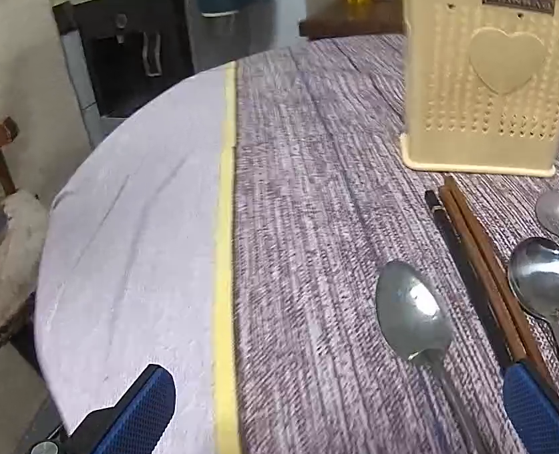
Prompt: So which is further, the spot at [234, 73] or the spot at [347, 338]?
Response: the spot at [234, 73]

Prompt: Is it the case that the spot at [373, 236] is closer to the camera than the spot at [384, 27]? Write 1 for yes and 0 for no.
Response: 1

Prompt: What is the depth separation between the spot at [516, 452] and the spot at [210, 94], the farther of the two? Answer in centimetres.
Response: roughly 35.0 centimeters

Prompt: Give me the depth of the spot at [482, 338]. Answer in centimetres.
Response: roughly 18.1 centimeters

